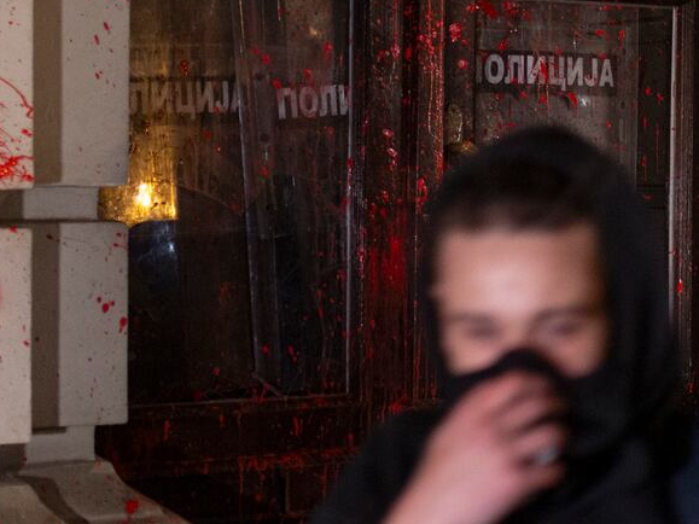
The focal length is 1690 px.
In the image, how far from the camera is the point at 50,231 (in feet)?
11.9

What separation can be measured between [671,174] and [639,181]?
100 millimetres

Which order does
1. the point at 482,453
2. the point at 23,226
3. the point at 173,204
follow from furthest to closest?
the point at 173,204 > the point at 23,226 > the point at 482,453

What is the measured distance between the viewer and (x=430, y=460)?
1.50m

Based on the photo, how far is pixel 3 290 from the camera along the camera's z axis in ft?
11.1

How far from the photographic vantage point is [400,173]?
4.48m

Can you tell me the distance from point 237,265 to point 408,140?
557mm

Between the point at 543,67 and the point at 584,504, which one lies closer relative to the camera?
the point at 584,504

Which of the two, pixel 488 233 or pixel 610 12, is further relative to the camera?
pixel 610 12

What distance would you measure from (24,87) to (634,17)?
6.84 feet

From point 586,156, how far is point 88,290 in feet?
7.25

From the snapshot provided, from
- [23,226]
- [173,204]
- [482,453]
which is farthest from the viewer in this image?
[173,204]

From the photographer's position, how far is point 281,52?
14.4 feet

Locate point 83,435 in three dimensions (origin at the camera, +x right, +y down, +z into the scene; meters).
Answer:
(-0.56, 0.37, 3.70)

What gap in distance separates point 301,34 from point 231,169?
399 mm

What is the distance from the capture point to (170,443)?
4304 mm

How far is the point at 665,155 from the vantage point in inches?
193

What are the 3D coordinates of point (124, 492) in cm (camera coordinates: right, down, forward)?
(-46, 48, 361)

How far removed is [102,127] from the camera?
3653 millimetres

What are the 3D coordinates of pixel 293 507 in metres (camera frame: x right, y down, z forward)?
(-0.14, 0.64, 4.46)

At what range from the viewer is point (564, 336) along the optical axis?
5.13 ft

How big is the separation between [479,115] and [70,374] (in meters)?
1.49

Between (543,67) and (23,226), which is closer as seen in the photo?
(23,226)
